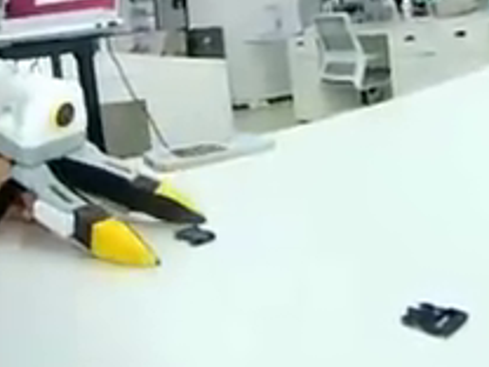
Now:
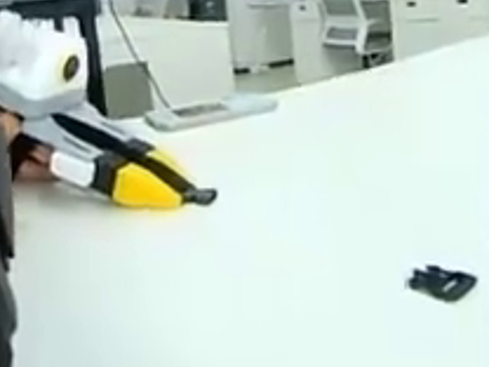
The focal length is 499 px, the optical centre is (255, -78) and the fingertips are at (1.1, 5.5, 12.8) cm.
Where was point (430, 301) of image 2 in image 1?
[424, 337]
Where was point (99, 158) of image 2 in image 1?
[80, 210]
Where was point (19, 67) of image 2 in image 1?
[13, 114]
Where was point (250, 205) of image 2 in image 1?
[250, 244]
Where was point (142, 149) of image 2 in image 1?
[147, 186]
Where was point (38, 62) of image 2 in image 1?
[31, 111]
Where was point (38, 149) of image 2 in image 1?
[24, 194]
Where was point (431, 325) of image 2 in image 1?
[426, 361]
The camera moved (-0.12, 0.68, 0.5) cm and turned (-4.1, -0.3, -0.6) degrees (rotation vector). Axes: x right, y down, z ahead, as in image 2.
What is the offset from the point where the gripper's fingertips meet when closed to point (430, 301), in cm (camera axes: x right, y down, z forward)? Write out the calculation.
In image 1: (424, 337)
Lens distortion: too large to triangulate
Depth ≈ 16.3 cm
Right of the camera ≈ 7.8 cm
Down from the camera ≈ 16.8 cm
From the fingertips = (right, down, depth) − fingertips = (7.8, 16.8, 16.3) − (1.1, 5.5, 12.8) = (6.7, 11.3, 3.5) cm
Between the fingers? no
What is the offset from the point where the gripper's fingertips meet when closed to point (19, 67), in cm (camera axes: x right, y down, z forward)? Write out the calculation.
In image 1: (13, 114)
Lens distortion: too large to triangulate
Depth ≈ 32.0 cm
Right of the camera ≈ -17.0 cm
Down from the camera ≈ 10.4 cm
From the fingertips = (right, down, depth) − fingertips = (-17.0, 10.4, 32.0) − (1.1, 5.5, 12.8) = (-18.1, 4.9, 19.2) cm
Between the fingers? no
